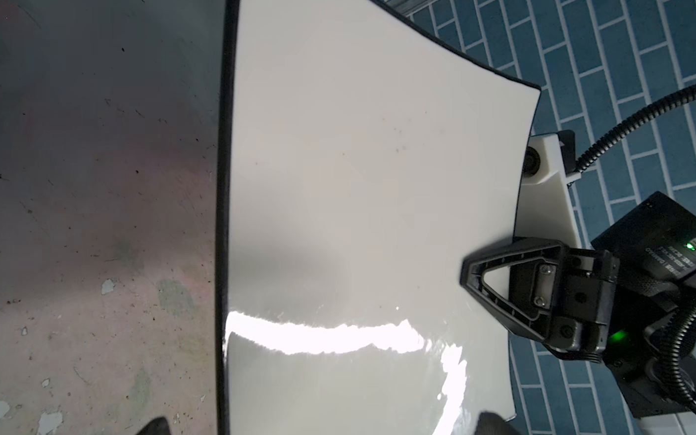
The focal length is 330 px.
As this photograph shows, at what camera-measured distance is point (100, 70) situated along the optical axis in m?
0.30

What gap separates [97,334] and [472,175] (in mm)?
291

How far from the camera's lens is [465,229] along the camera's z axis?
7.45 inches

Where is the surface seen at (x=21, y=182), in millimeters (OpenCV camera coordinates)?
(-236, -24, 224)

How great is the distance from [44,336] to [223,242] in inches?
9.05

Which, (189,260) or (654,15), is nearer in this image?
(189,260)

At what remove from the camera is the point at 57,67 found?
10.47 inches

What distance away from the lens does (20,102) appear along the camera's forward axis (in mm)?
236

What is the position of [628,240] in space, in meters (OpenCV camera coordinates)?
(0.202, 0.016, 0.258)

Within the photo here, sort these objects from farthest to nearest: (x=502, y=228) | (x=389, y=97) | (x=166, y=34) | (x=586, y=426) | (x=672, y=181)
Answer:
(x=586, y=426) → (x=672, y=181) → (x=166, y=34) → (x=502, y=228) → (x=389, y=97)

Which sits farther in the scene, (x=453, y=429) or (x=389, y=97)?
(x=453, y=429)

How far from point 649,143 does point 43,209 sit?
826 mm

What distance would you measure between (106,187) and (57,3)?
0.15m

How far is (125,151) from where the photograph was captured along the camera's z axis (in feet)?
0.99

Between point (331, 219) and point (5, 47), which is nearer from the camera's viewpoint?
point (331, 219)

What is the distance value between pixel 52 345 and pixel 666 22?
2.930 feet

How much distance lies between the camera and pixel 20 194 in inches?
8.73

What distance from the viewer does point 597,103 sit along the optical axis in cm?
63.4

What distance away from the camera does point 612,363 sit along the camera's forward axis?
25.5 centimetres

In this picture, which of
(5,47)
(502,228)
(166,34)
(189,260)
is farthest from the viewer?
(166,34)

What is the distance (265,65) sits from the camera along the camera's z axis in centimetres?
9.4

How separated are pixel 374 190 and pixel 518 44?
0.69 metres

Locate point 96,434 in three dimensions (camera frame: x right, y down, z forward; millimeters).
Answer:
(-189, 152, 226)
